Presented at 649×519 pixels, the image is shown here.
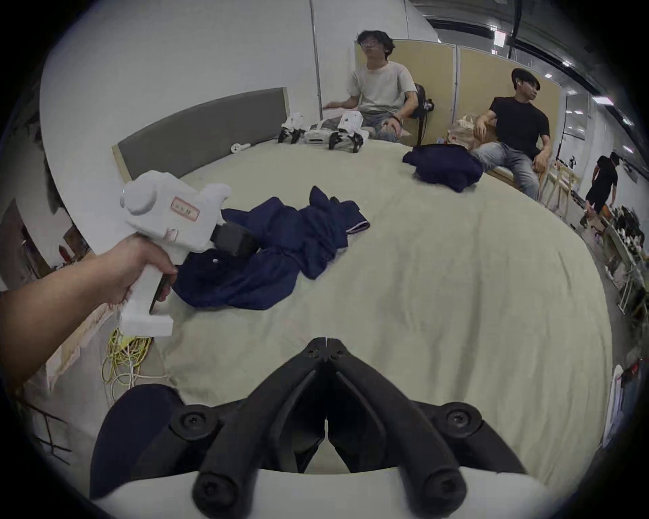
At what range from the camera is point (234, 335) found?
0.232 meters

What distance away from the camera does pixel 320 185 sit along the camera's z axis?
519mm

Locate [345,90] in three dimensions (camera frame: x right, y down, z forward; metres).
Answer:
(0.207, -1.686, 1.421)

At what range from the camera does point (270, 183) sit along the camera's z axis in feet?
1.848

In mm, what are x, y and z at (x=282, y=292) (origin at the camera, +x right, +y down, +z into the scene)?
(-61, 47, 273)

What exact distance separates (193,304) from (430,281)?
1.209 ft

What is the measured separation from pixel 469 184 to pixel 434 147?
21.1 cm

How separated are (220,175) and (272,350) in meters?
0.799

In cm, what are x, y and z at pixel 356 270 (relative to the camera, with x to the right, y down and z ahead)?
(5.0, 1.6, 29.5)

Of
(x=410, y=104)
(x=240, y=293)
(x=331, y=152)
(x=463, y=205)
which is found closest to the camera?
(x=240, y=293)

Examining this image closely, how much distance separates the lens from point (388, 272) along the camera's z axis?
0.286 m

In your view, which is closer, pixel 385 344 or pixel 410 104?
pixel 385 344

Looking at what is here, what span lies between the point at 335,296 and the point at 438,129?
1.918m

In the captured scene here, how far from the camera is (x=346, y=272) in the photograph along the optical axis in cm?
29.4

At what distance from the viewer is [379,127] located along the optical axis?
956 millimetres

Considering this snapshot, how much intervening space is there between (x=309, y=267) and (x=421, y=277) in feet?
0.572

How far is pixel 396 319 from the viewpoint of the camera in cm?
23.3

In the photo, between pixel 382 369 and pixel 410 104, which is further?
pixel 410 104

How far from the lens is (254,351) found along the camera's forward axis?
21.6 centimetres

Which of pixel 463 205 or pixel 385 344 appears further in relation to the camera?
pixel 463 205

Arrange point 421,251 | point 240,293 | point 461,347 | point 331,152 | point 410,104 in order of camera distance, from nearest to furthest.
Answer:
point 461,347
point 240,293
point 421,251
point 331,152
point 410,104

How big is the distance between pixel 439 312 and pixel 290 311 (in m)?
0.208

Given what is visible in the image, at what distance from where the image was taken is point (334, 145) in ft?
2.657
